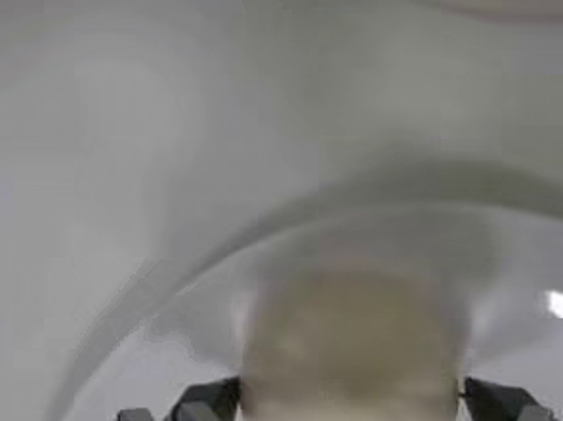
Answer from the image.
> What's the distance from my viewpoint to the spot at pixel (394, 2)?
273 millimeters
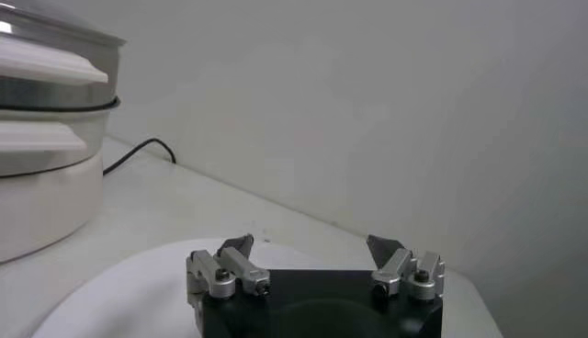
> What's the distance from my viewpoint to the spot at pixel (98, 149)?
352 millimeters
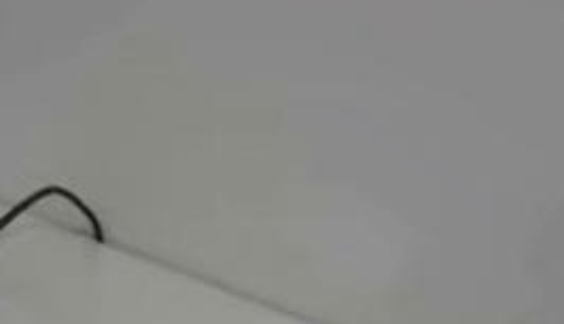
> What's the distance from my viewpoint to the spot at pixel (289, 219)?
591 millimeters
